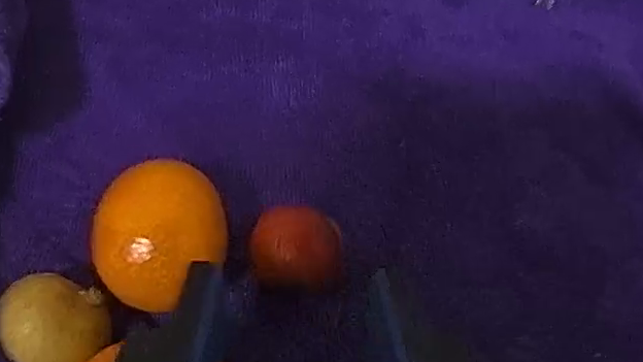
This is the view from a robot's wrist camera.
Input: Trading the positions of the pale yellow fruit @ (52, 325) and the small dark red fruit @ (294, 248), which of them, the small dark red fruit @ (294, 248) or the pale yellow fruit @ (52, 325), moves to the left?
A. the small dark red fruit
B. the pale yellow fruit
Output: A.
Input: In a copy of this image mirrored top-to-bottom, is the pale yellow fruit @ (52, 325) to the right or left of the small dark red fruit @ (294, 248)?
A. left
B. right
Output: A.
